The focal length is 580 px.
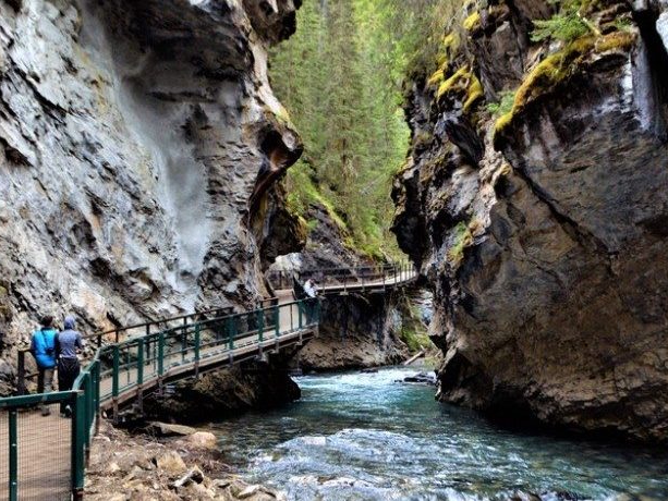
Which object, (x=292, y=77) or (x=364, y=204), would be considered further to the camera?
(x=364, y=204)

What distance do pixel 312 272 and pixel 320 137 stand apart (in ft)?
26.5

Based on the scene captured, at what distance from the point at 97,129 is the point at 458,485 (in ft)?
43.4

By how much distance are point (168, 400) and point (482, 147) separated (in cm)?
1176

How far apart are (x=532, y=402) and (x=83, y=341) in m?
10.9

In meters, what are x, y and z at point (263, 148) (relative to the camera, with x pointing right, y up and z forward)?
(-2.43, 3.56, 20.63)

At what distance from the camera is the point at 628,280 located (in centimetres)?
1172

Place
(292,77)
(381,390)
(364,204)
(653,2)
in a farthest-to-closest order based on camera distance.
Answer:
(364,204)
(292,77)
(381,390)
(653,2)

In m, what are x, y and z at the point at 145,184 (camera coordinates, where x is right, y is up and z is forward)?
(-5.55, 1.96, 17.93)

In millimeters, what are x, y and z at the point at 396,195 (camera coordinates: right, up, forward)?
(2946, 2583, 27091)

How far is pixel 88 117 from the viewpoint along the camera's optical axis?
16448 mm

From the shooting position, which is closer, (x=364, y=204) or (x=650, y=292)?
(x=650, y=292)

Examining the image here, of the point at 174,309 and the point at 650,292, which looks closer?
the point at 650,292

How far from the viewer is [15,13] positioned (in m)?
14.5

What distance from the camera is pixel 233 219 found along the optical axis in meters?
19.5

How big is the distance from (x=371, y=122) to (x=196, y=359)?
26.0 m

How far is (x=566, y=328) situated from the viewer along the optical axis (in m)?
13.4

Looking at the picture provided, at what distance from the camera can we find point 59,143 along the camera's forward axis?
14950mm

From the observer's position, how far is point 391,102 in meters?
36.6

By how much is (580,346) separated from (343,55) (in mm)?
26109

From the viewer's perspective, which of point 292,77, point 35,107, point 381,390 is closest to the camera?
point 35,107

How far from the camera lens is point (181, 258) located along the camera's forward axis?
1853 centimetres

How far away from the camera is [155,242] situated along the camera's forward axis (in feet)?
57.9
